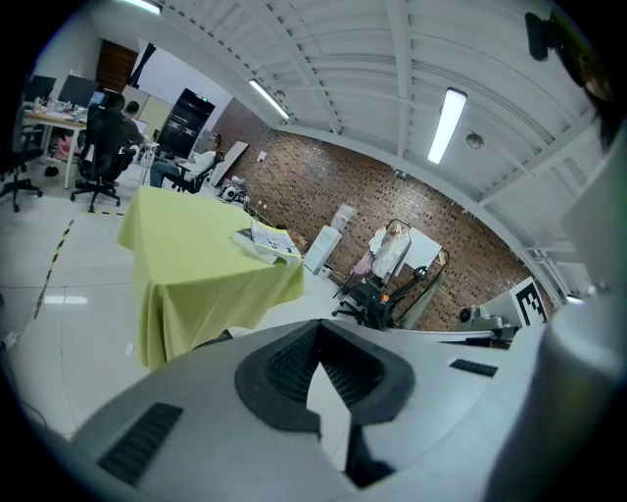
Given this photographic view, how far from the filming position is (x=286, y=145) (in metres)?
3.447

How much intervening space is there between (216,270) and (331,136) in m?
3.769

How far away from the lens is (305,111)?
283.2cm

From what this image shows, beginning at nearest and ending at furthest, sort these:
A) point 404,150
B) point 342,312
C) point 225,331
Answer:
point 225,331 → point 342,312 → point 404,150

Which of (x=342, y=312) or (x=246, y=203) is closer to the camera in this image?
(x=342, y=312)

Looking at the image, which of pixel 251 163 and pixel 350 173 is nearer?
pixel 350 173

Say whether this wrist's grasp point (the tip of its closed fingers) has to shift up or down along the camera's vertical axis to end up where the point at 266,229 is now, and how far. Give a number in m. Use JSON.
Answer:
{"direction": "up", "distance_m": 0.143}

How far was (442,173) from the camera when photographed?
6.743ft

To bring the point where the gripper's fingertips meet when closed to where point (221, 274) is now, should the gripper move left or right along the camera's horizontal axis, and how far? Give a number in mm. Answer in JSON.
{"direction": "left", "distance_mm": 252}

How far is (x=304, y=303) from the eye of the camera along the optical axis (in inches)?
68.23

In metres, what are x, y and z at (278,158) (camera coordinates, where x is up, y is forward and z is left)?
(2.407, 3.517, 0.996)

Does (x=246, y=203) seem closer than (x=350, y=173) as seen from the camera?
No

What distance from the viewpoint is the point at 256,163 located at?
3.855m

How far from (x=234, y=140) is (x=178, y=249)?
21.222 feet

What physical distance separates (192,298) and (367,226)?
267.2 centimetres

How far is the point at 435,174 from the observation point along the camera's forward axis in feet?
6.933

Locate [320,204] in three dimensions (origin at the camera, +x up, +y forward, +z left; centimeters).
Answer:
(91.6, 297.1, -9.4)

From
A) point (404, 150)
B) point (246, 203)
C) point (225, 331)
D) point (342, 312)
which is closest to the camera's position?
point (225, 331)

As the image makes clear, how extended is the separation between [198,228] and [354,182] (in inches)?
111.89

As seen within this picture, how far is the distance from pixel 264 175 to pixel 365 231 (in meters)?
3.074

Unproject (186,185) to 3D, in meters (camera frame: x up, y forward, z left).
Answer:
(0.971, 1.743, 1.988)

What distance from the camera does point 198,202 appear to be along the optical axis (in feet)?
1.965

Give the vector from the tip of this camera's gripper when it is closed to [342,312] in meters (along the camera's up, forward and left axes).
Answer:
(-0.764, 1.699, -0.328)

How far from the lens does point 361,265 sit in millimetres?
2164

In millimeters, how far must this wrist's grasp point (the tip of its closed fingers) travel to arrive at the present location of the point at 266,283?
504

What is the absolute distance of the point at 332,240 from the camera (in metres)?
2.520

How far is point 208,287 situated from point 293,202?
314.7 cm
